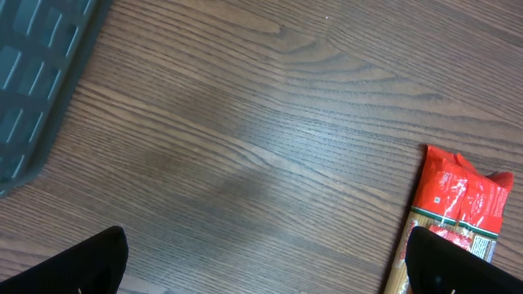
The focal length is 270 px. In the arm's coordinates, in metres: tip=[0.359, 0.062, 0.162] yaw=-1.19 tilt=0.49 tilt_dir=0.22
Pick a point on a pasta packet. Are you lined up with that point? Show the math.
Pasta packet: at (458, 196)
Where the gripper would land: (246, 186)
Gap right in the image ≈ 0.199 m
Gap up in the image ≈ -0.007 m
Image right, in the arm's axes = (cos(yaw), sin(yaw)) = (cos(-1.19), sin(-1.19)) = (0.372, -0.928)
Image up, in the arm's axes = (-sin(yaw), cos(yaw)) = (0.928, 0.372)
Move = gap right × image right + gap up × image up = 0.199 × (0.372, -0.928) + (-0.007) × (0.928, 0.372) = (0.068, -0.187) m
Goal = tip + move = (0.359, 0.062) + (0.068, -0.187) = (0.427, -0.125) m
Length of the move = √(0.068² + (-0.187)²) = 0.199 m
Lined up (within 0.02 m)? 0.199 ≥ 0.02, so no
